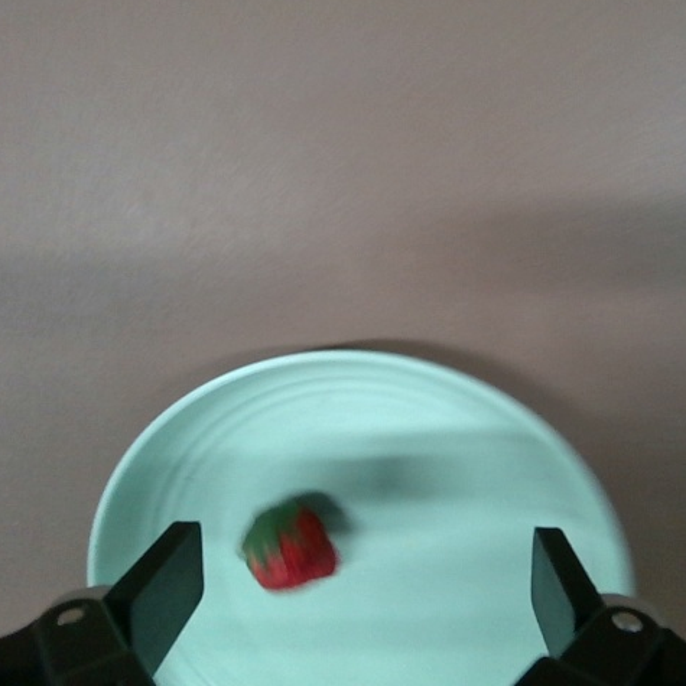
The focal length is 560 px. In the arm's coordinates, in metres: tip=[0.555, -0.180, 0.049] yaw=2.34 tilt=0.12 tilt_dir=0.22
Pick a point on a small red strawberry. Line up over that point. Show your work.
Small red strawberry: pixel (288, 548)
Going straight down, the gripper lands at: (384, 483)
Offset right in the picture ≈ -0.032 m
Offset up in the picture ≈ -0.015 m
Picture right, in the arm's axes = (cos(yaw), sin(yaw)) = (cos(2.34), sin(2.34)) = (-0.696, 0.718)
Picture up, in the arm's axes = (-sin(yaw), cos(yaw)) = (-0.718, -0.696)
Move = offset right × picture right + offset up × picture up = -0.032 × (-0.696, 0.718) + (-0.015) × (-0.718, -0.696) = (0.033, -0.013) m
Goal = tip + move = (0.555, -0.180) + (0.033, -0.013) = (0.588, -0.193) m
Length of the move = √(0.033² + (-0.013)²) = 0.035 m
Already lined up (within 0.02 m)? 0.035 ≥ 0.02, so no
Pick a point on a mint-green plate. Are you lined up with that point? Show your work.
Mint-green plate: pixel (442, 470)
Going straight down, the gripper lands at: (384, 483)
Offset right in the picture ≈ 0.022 m
Offset up in the picture ≈ 0.007 m
Picture right, in the arm's axes = (cos(yaw), sin(yaw)) = (cos(2.34), sin(2.34)) = (-0.696, 0.718)
Picture up, in the arm's axes = (-sin(yaw), cos(yaw)) = (-0.718, -0.696)
Move = offset right × picture right + offset up × picture up = 0.022 × (-0.696, 0.718) + 0.007 × (-0.718, -0.696) = (-0.020, 0.011) m
Goal = tip + move = (0.555, -0.180) + (-0.020, 0.011) = (0.535, -0.169) m
Length of the move = √((-0.020)² + 0.011²) = 0.023 m
Lined up (within 0.02 m)? 0.023 ≥ 0.02, so no
